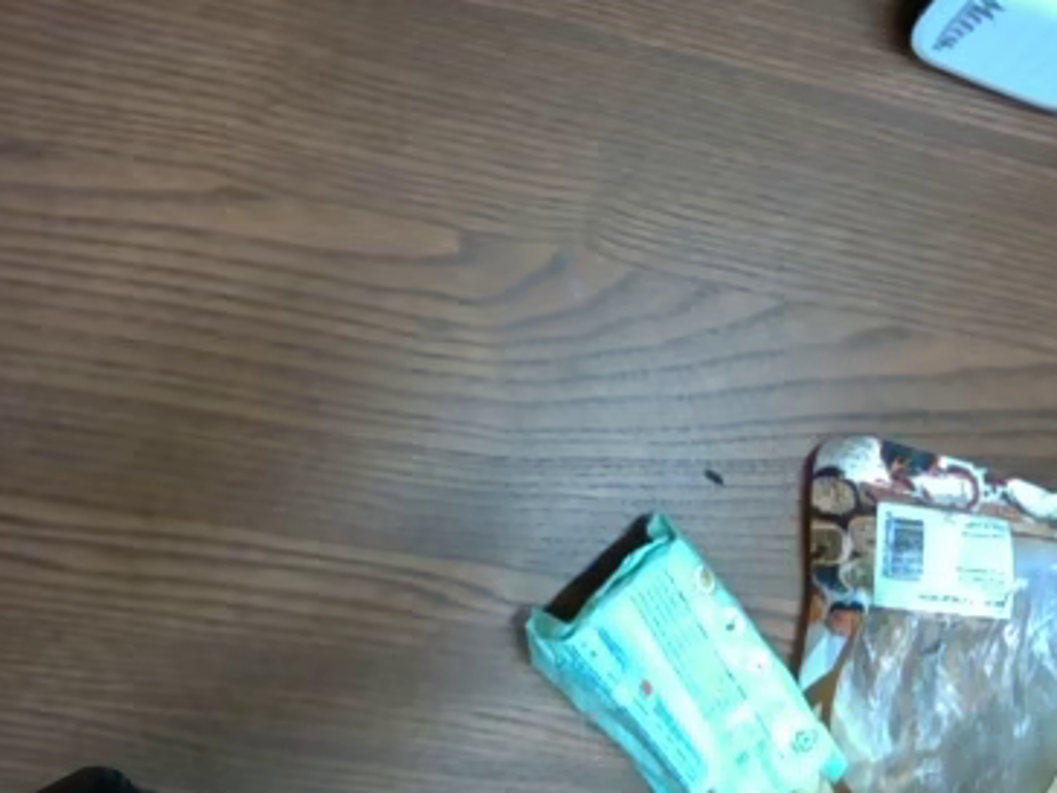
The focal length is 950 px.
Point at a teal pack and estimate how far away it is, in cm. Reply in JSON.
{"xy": [666, 666], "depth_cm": 33.9}
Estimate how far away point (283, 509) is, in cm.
34.1
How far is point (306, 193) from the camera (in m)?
0.344
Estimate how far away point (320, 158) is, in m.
0.345
